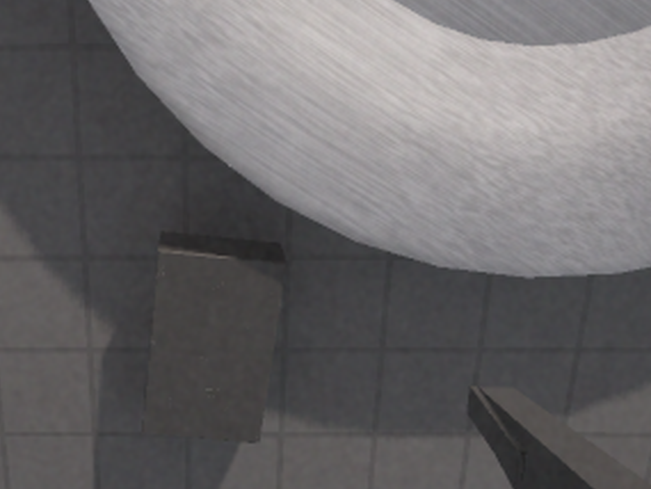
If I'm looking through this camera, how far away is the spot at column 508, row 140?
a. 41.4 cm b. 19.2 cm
b
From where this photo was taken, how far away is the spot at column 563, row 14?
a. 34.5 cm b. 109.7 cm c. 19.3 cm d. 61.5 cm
c
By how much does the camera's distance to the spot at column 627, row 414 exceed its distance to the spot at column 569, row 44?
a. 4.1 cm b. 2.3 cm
a
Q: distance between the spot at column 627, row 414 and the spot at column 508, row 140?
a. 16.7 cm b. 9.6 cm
b
